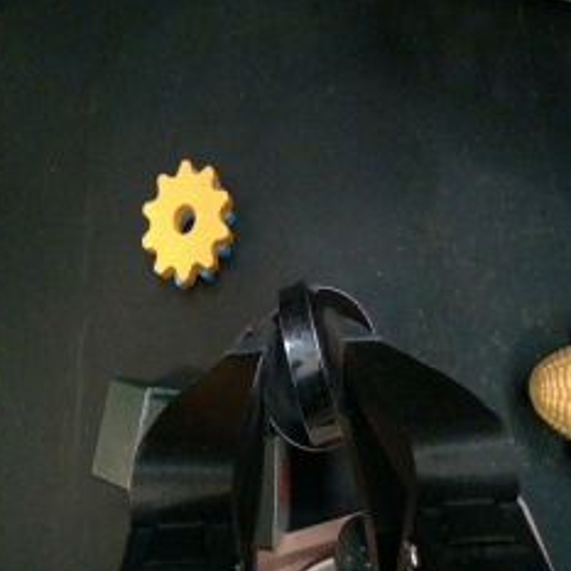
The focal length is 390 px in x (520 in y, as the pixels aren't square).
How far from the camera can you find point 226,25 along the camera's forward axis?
0.251 m

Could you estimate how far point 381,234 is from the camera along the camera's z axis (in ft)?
0.671

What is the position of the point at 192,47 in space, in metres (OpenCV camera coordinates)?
(-0.061, -0.118, 0.252)

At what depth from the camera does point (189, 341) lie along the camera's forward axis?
212 millimetres

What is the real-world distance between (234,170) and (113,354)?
10.6 centimetres

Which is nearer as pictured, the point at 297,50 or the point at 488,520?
the point at 488,520

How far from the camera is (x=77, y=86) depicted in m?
0.264

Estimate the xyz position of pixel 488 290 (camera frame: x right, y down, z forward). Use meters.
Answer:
(0.100, 0.002, 0.189)

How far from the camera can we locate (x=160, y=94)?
0.249 metres

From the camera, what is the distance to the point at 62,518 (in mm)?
205

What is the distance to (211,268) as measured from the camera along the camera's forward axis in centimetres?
20.6

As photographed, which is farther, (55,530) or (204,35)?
(204,35)

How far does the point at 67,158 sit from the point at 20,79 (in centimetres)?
7.1

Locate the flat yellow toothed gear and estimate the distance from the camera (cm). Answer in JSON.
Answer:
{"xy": [192, 224], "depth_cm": 22.5}

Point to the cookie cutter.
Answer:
[305,381]

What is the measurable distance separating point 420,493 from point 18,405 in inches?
9.40

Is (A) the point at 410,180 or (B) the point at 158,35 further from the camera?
(B) the point at 158,35

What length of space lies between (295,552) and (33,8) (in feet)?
1.106

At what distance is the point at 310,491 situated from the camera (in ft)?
0.608
